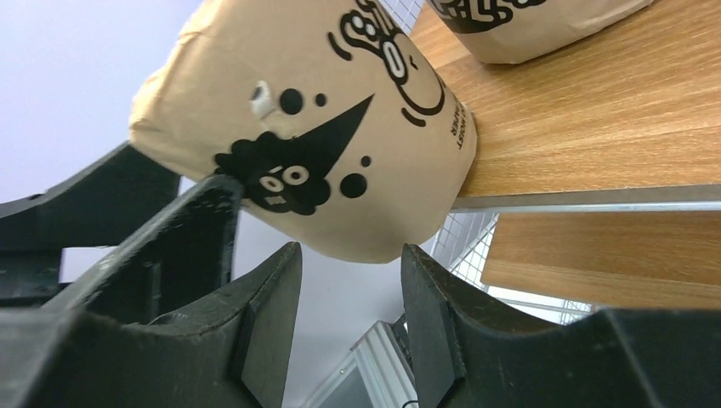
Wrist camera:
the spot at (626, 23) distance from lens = 14.0 cm
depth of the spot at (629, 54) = 13.3 cm
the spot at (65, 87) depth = 38.2 cm
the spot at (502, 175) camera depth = 14.9 cm
